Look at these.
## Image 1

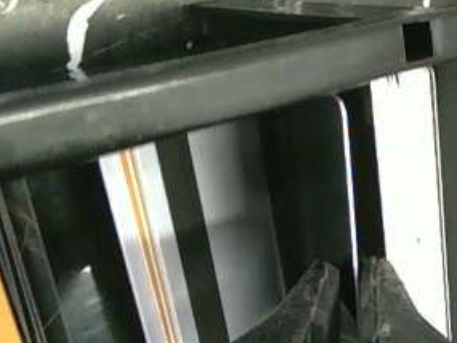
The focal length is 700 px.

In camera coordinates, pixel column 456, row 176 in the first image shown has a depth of 150 mm.
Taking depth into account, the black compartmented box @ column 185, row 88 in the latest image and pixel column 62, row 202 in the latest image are 72 mm apart.
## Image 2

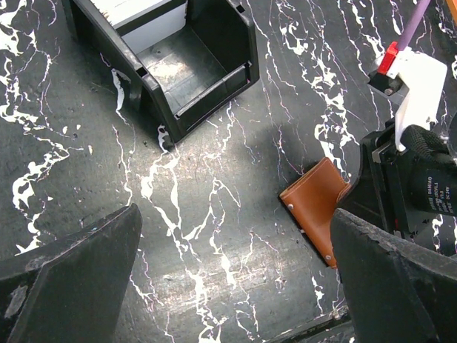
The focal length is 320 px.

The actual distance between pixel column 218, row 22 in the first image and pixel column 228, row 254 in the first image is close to 59 mm.
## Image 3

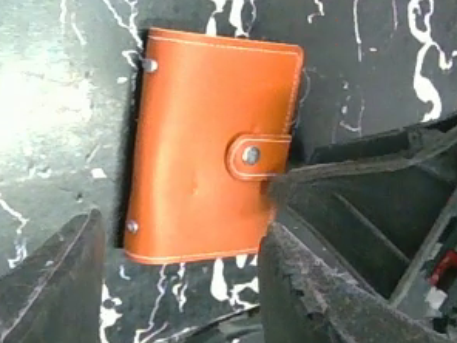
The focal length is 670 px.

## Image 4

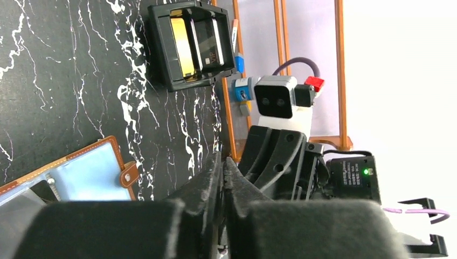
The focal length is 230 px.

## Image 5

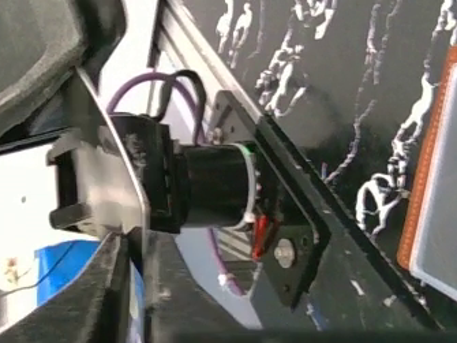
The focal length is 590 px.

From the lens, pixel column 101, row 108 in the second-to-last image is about 269 mm away.
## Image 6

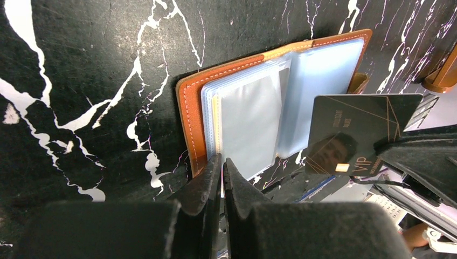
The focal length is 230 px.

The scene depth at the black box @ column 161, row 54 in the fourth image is 336 mm.
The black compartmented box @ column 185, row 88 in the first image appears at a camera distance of 106 mm.
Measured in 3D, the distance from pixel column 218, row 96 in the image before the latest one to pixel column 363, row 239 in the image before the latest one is 225 mm.
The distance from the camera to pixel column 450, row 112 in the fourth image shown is 613 mm.
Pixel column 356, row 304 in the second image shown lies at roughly 114 mm from the camera.
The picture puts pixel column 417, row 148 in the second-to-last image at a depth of 294 mm.
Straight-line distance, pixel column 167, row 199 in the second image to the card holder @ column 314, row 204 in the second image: 159 mm.
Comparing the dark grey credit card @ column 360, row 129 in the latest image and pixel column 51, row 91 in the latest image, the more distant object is the dark grey credit card @ column 360, row 129 in the latest image.
